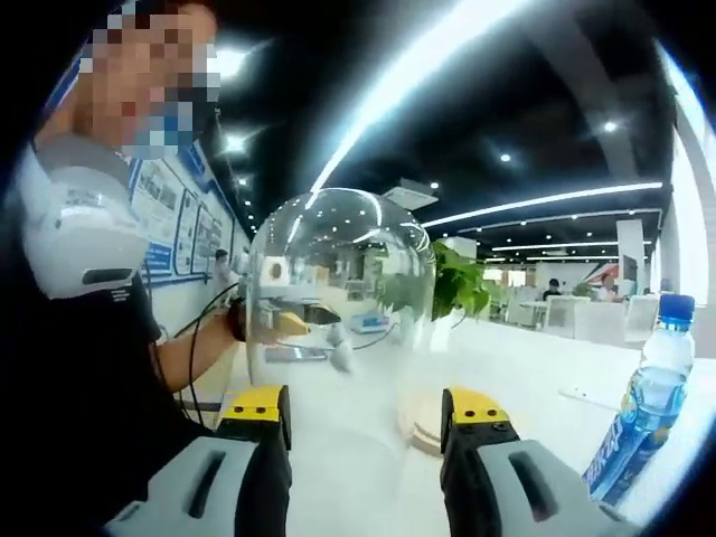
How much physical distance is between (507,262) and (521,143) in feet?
12.279

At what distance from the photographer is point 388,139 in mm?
2753

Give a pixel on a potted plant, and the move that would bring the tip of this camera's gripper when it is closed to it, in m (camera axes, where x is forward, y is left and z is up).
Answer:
(453,285), offset (0.454, -0.210, 0.030)

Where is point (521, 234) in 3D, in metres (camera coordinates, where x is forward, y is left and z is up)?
(4.650, -3.617, 0.973)

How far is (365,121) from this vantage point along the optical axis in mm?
2312

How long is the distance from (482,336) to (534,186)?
3408 millimetres

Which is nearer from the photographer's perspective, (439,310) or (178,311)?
(439,310)

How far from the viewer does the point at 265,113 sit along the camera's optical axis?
2235mm

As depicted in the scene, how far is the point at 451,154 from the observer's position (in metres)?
2.837

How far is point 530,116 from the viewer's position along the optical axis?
5.519 ft

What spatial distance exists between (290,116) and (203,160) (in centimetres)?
146.7

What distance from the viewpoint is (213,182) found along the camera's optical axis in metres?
3.262

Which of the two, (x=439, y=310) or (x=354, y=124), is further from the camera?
(x=354, y=124)

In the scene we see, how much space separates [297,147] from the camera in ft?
9.740

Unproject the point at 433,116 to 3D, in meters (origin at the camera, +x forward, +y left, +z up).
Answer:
(2.195, -0.756, 1.821)

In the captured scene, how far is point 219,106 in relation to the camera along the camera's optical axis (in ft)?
6.412

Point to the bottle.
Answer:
(638,414)

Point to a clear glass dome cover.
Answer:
[336,291]

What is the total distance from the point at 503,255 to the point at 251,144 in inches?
235.43
